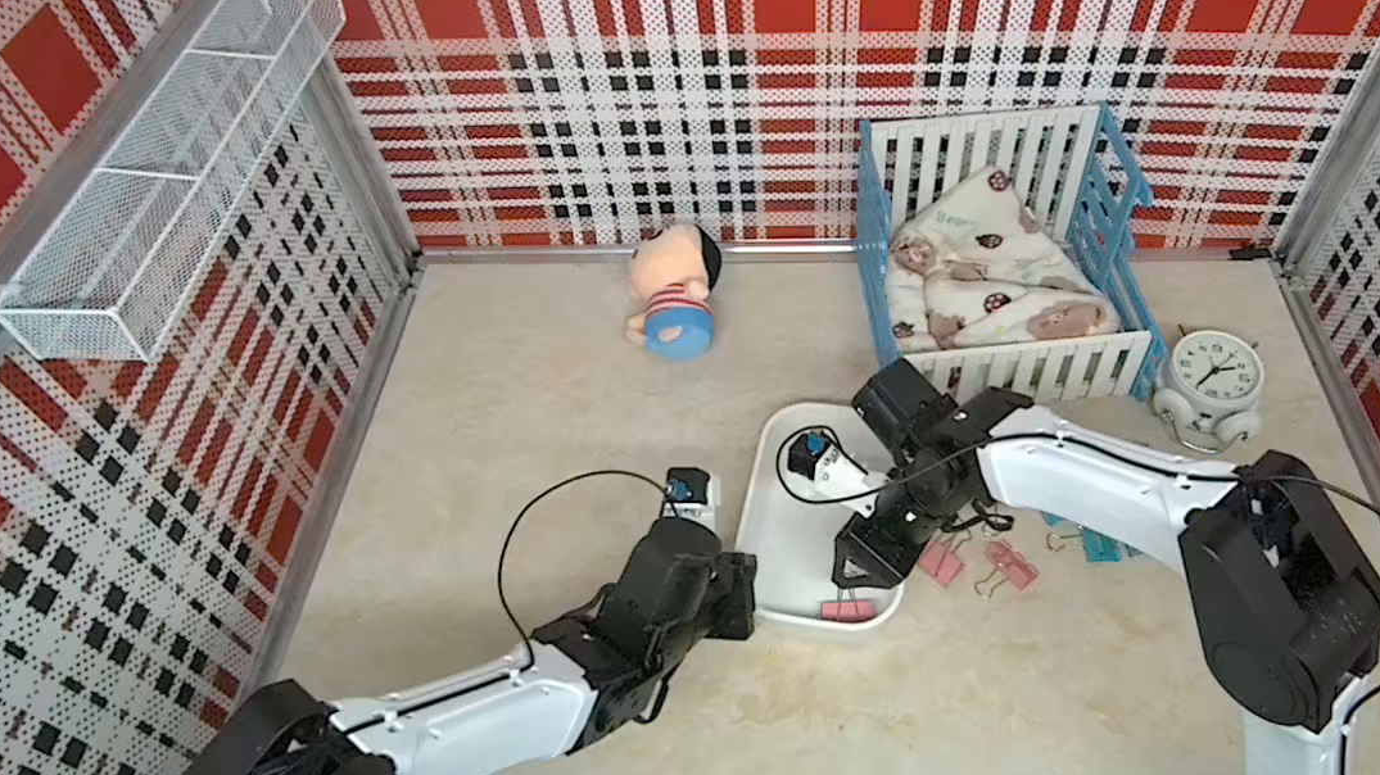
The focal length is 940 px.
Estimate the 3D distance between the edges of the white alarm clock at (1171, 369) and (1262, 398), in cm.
10.0
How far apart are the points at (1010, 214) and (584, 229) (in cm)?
56.5
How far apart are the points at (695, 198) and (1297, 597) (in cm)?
90.1
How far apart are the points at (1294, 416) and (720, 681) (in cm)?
70.3
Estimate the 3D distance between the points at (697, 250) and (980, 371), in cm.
36.0
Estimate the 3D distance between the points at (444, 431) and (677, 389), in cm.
26.5
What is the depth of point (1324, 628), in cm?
51.2
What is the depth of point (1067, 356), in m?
1.022
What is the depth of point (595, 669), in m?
0.629
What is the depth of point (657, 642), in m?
0.694
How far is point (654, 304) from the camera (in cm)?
109.4
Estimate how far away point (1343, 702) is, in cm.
54.2
